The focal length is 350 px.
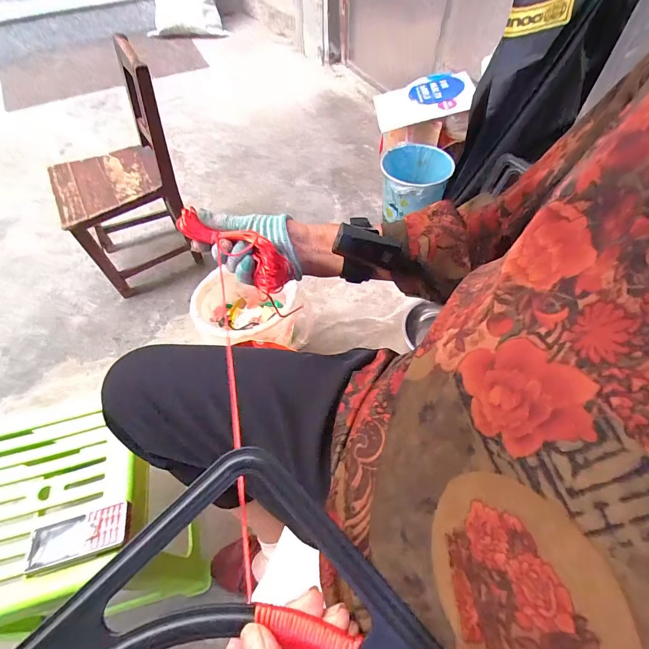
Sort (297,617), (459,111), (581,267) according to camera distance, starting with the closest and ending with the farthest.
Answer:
1. (581,267)
2. (297,617)
3. (459,111)

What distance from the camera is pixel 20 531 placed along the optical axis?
48.6 centimetres

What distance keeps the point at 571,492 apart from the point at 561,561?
0.028 metres

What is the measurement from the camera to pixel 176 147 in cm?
154.6

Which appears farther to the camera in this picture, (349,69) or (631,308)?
(349,69)

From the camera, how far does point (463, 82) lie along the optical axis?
1.063 m

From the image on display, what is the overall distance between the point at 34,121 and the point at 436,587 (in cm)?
220.0

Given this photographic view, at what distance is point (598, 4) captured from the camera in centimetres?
65.4

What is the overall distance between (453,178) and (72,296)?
1205 mm

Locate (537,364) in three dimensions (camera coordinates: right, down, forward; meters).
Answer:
(0.095, 0.018, 0.156)

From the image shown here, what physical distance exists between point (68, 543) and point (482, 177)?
114.3cm

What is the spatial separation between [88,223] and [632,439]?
41.93 inches

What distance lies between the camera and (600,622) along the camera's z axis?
125mm

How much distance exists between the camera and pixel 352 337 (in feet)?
3.210

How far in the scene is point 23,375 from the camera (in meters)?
0.946

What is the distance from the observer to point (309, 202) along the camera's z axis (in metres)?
1.314

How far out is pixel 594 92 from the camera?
2.134 feet

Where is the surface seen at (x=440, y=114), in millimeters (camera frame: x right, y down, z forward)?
(342, -617, 1034)

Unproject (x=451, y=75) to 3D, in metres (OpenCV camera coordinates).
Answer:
(0.393, -0.770, 1.086)

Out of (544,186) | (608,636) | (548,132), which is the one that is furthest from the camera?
(548,132)

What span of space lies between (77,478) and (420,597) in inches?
21.44

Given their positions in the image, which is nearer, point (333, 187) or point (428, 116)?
point (428, 116)

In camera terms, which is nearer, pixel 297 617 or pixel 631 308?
pixel 631 308
